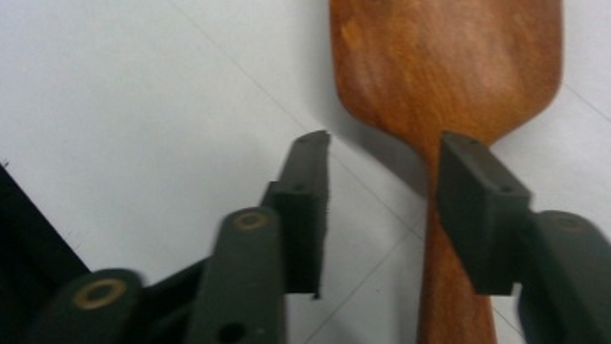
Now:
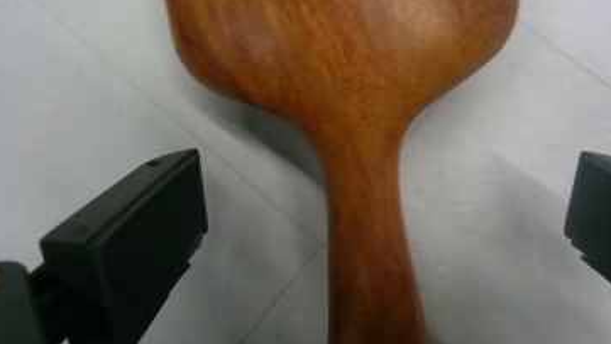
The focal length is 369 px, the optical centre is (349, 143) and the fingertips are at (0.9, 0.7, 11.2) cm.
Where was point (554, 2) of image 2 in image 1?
[586, 69]
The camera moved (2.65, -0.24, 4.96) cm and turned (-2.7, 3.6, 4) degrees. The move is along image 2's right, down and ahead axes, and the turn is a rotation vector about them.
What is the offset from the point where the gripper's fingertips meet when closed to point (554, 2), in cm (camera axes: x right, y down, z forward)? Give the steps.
In image 1: (586, 69)
Lens distortion: small
Corrected for the turn = (586, 69) rotated by (2.7, -3.6, -4) degrees = (551, 39)
Disparity in y = 39 − 2 = 37 px
Pixels from centre = 39 − 143 = -104 px
Depth = (focal length × move down − pixels from centre × move ahead) ÷ disparity = (369 × (-0.24) − (-104) × 4.96) ÷ 37 = (-88.56 − (-515.84)) ÷ 37 = 427.28 ÷ 37 = 11.5 cm
Right of the camera = (x − centre x) × depth ÷ focal length = (554 − 349) × 11.5 ÷ 369 = 6.4 cm
Down from the camera = (y − centre y) × depth ÷ focal length = (2 − 143) × 11.5 ÷ 369 = -4.4 cm
From the fingertips = (right, down, depth) − fingertips = (6.4, -4.4, 11.5) − (0.9, 0.7, 11.2) = (5.5, -5.1, 0.3) cm
If I closed now, would that point be between the fingertips? no
